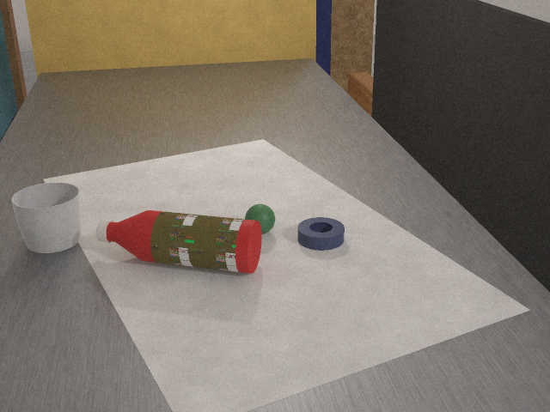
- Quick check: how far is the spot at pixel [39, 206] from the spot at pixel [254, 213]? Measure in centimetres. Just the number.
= 30.8
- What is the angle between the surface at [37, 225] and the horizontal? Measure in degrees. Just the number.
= 85
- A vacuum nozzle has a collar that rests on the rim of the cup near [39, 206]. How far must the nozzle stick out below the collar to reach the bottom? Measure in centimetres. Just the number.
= 6.3
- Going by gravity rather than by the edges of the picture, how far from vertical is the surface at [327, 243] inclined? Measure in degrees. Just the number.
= 0
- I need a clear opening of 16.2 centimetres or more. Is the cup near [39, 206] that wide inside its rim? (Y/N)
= N
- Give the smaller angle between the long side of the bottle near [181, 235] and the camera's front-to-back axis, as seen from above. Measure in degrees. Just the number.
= 75
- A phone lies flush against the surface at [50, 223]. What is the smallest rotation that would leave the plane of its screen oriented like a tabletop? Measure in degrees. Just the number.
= 85
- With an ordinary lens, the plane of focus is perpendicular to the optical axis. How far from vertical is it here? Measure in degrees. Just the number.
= 25
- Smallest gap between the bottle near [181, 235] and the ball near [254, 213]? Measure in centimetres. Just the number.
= 5.0
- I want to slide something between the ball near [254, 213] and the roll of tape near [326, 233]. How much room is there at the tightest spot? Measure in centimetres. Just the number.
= 3.4
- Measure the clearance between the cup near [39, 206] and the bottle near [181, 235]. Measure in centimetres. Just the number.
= 4.4
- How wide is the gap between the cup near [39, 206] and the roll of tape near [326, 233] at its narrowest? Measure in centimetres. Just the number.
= 30.0
